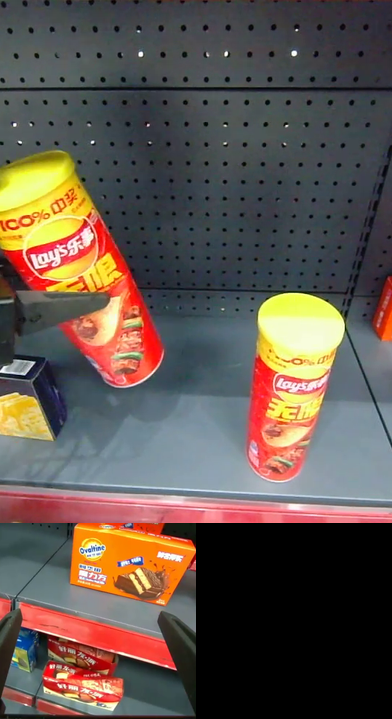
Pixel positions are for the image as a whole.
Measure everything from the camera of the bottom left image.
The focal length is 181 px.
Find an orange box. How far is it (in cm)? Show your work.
Pixel: (131, 561)
Edges: (72, 551), (183, 574)
Size in pixels = √((183 − 72)² + (574 − 551)²) = 113 px
Physical size ≈ 17.7 cm
Distance = focal length × physical size / size in pixels = 181 × 17.7 / 113 = 28.4 cm
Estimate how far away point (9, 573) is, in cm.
34.7
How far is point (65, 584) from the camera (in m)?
0.340
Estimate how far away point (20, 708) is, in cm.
64.6
